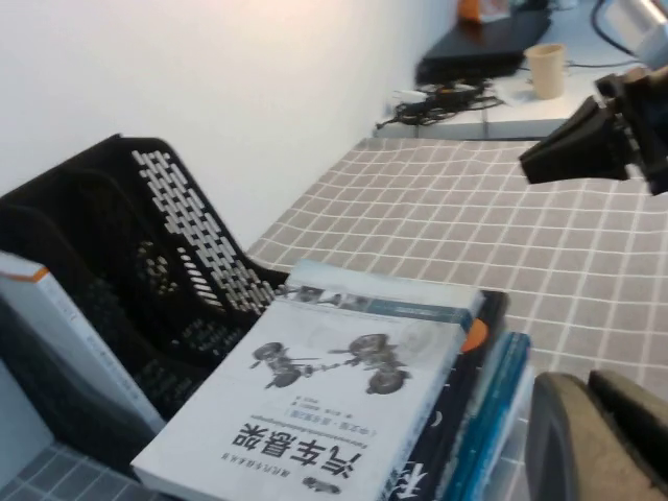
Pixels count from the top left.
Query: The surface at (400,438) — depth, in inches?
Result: 17.3 inches
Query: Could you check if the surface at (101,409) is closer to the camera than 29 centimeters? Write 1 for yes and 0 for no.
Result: 0
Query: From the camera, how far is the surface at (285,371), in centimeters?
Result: 53.1 centimeters
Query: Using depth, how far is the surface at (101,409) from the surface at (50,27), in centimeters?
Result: 40.6 centimeters
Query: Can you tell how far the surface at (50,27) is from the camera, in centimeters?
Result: 67.8 centimeters
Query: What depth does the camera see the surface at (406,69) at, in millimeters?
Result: 1381 millimeters
